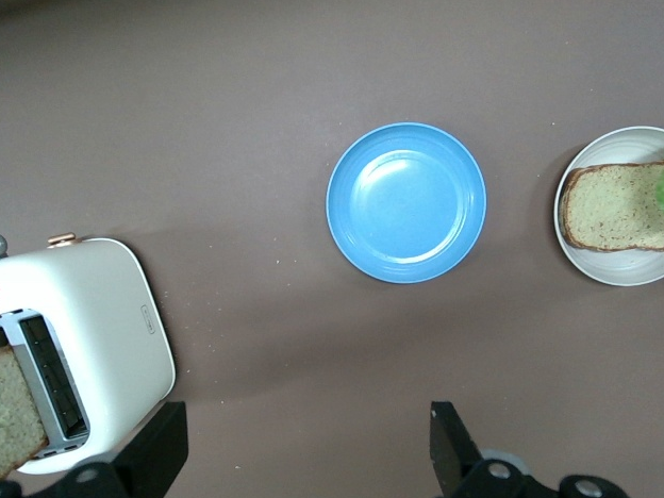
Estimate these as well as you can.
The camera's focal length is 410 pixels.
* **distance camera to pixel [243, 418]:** 57.3 centimetres.
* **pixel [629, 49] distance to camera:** 50.7 centimetres.
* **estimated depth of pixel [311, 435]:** 57.4 centimetres.
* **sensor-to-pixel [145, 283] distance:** 53.3 centimetres.
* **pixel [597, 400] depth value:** 55.9 centimetres.
